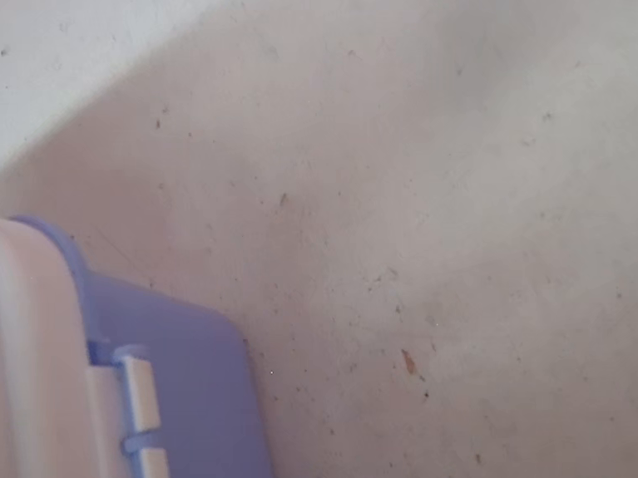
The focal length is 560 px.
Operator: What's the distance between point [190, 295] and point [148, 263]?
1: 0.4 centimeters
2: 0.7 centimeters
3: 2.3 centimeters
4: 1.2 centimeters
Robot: 3: 2.3 centimeters
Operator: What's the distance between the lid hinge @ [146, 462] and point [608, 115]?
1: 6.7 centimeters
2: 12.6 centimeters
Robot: 2: 12.6 centimeters
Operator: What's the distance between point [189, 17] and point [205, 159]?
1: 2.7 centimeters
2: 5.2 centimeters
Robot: 2: 5.2 centimeters
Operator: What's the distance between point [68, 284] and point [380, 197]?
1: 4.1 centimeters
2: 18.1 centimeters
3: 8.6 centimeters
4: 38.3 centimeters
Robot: 3: 8.6 centimeters
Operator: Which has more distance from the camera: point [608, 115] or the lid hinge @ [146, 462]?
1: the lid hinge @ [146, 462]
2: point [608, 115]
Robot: 2: point [608, 115]
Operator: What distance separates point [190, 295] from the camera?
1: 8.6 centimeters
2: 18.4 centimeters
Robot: 2: 18.4 centimeters
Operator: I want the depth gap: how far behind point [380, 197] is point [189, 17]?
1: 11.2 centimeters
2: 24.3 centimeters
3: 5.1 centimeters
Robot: 3: 5.1 centimeters
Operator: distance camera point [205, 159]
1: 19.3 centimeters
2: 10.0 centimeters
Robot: 1: 19.3 centimeters
